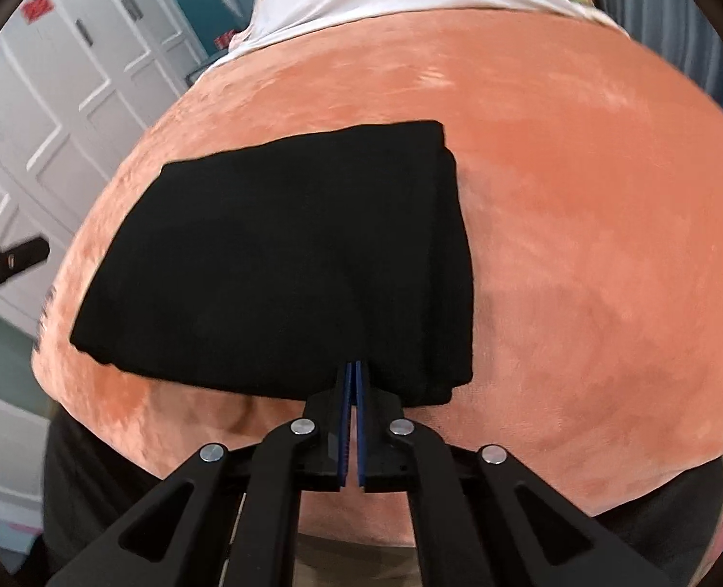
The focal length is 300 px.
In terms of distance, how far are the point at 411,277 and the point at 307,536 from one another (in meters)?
0.145

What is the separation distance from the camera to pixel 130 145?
3.313 ft

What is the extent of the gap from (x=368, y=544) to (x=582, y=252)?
0.206 meters

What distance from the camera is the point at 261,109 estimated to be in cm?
36.2

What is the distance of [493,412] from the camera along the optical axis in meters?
0.126

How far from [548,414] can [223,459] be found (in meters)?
0.141

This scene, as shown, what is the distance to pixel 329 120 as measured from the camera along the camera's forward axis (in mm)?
281

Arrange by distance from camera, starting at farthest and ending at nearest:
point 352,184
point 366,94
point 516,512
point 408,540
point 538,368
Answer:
1. point 366,94
2. point 352,184
3. point 538,368
4. point 408,540
5. point 516,512

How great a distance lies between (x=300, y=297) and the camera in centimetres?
13.4

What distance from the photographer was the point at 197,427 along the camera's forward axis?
0.159 metres

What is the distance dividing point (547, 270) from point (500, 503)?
14.3 centimetres

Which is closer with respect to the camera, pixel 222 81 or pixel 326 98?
pixel 326 98

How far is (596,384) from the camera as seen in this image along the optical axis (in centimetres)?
11.5

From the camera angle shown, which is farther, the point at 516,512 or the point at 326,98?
the point at 326,98

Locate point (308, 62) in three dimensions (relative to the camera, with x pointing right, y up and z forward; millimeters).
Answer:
(-103, 449, 441)

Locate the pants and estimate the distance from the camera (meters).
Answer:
(282, 267), 0.144 meters

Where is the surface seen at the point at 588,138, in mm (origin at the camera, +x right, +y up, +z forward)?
(213, 145, 188)

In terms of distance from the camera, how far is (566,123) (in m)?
0.202
